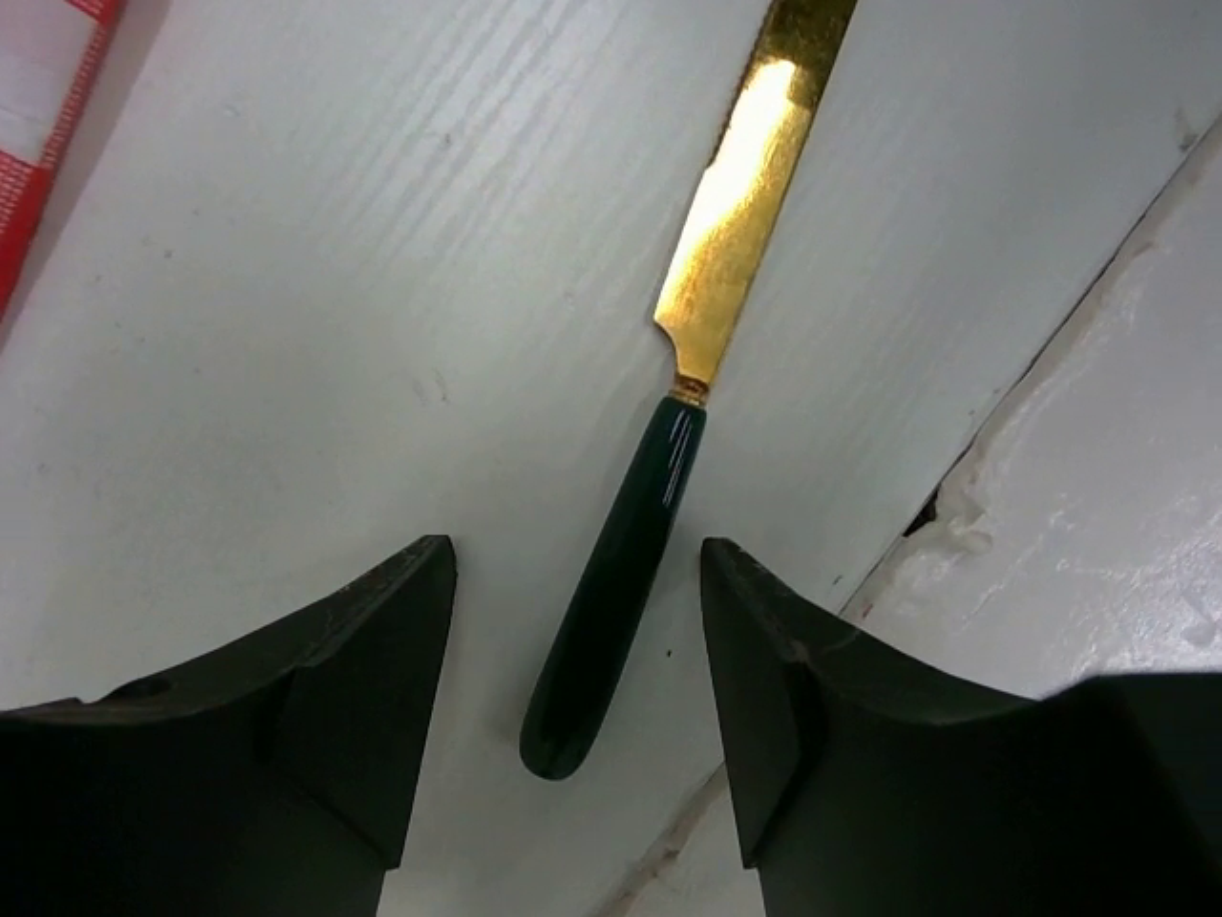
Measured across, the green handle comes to 1.4 cm.
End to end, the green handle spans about 8.1 cm.
